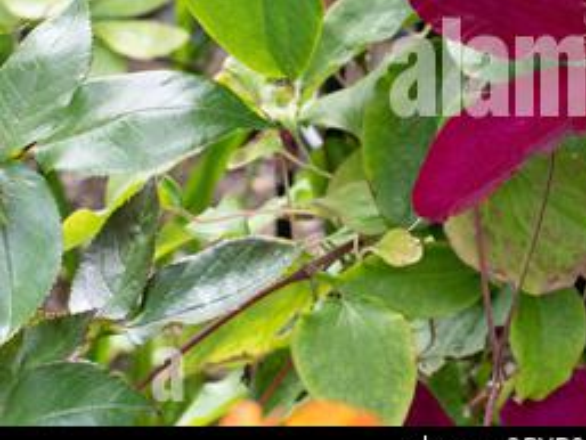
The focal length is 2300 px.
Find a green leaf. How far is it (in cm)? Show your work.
Pixel: (142, 124)
Endpoints: (39, 144), (242, 103)
Apparent span = sqrt((242 - 39)^2 + (144 - 103)^2) = 207 px
Actual span: about 5.8 cm
Distance = focal length * actual span / apparent span = 2300 * 5.8 / 207 = 64.4 cm
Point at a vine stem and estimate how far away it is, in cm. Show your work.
Pixel: (516, 297)
Endpoints: (484, 425), (555, 151)
Apparent span = sqrt((555 - 484)^2 + (425 - 151)^2) = 283 px
Actual span: about 8.2 cm
Distance = focal length * actual span / apparent span = 2300 * 8.2 / 283 = 66.6 cm
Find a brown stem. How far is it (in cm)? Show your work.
Pixel: (251, 302)
Endpoints: (137, 386), (354, 240)
Apparent span = sqrt((354 - 137)^2 + (386 - 240)^2) = 262 px
Actual span: about 7.8 cm
Distance = focal length * actual span / apparent span = 2300 * 7.8 / 262 = 68.5 cm
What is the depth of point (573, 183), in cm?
69.9
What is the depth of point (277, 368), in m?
0.77
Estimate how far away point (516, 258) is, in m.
0.70
